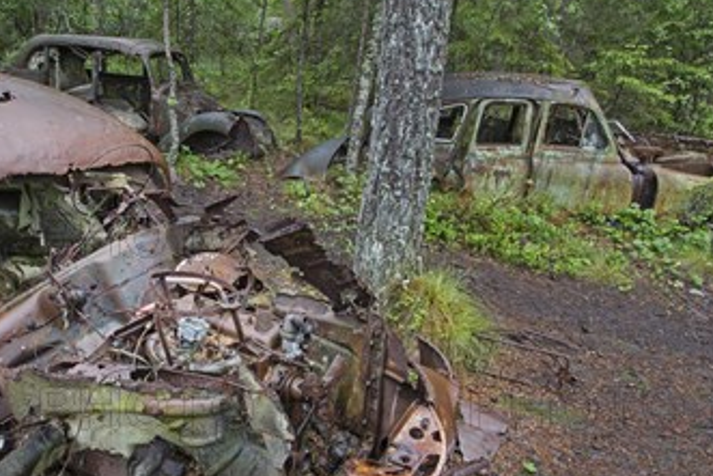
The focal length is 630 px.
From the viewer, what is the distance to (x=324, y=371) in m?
2.56

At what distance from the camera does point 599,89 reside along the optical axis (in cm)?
1015

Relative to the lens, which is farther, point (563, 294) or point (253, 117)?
point (253, 117)

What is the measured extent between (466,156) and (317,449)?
16.3 feet

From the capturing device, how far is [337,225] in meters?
6.78

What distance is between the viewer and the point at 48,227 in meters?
3.31

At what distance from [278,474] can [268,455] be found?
0.27 ft

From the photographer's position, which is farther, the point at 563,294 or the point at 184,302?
the point at 563,294

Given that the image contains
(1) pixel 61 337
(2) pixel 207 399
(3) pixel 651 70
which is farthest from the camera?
(3) pixel 651 70

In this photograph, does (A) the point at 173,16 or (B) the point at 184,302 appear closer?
(B) the point at 184,302

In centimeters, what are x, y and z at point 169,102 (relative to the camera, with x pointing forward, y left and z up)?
(731, 223, 159)

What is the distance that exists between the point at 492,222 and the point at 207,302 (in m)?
4.62

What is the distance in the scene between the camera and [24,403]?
2.35 metres

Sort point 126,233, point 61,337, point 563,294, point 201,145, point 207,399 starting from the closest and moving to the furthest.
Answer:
point 207,399, point 61,337, point 126,233, point 563,294, point 201,145

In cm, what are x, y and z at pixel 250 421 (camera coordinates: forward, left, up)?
(231, 40, -70)

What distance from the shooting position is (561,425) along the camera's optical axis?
4.10 m

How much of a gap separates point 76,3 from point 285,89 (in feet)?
16.5

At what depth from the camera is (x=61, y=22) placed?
11.0 meters

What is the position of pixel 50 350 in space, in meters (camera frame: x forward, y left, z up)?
(2.52, 1.33, -0.48)

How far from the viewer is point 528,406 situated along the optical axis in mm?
4254

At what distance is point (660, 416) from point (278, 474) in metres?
3.11

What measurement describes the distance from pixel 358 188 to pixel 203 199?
5.88 feet

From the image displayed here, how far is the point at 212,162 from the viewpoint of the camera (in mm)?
7941
